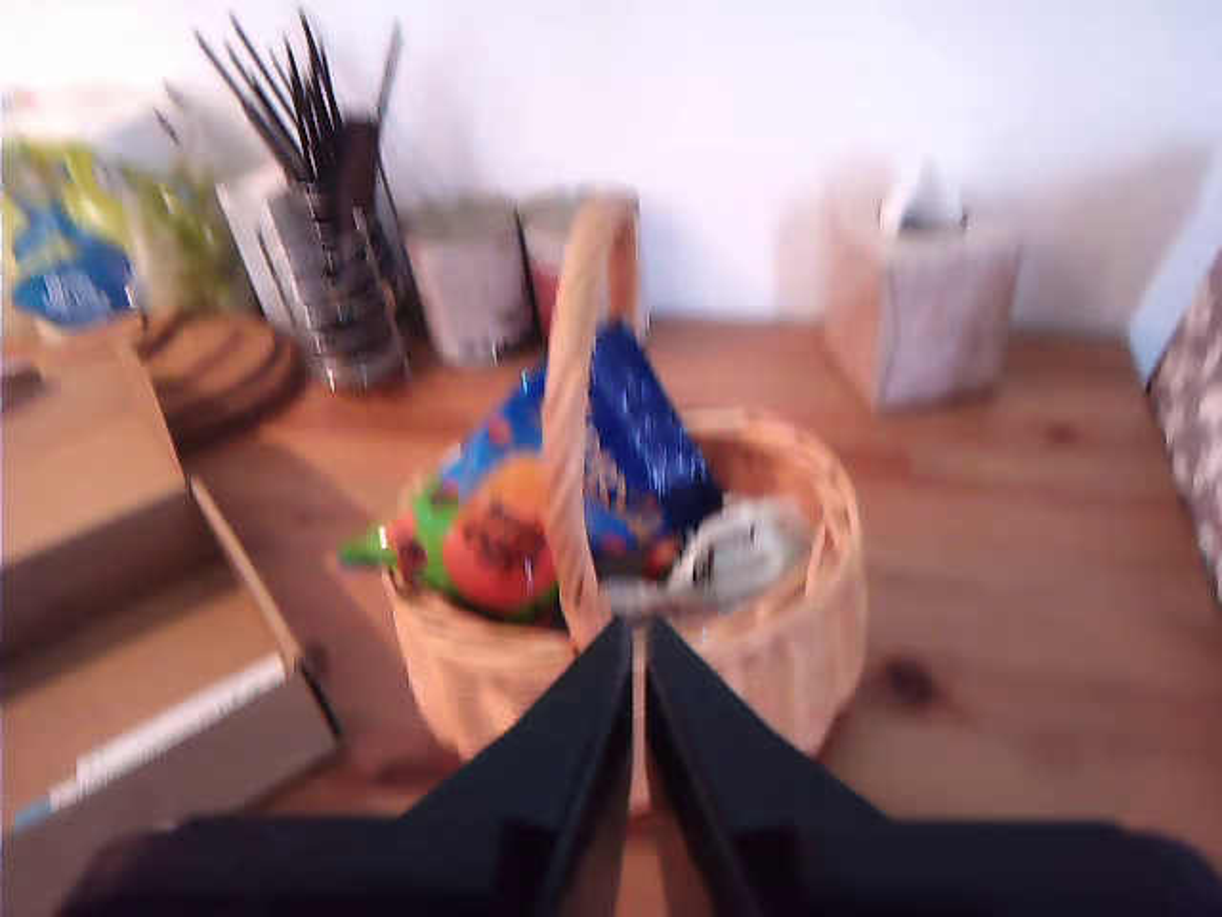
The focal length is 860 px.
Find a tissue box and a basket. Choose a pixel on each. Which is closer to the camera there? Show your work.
Tissue box: pixel (919, 300), depth ≈ 58.9 cm
Basket: pixel (787, 650), depth ≈ 33.1 cm
Comparison: 33.1 < 58.9
Closer to the camera: basket
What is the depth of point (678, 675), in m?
0.11
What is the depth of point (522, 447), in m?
0.36
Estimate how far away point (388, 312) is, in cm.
74.9
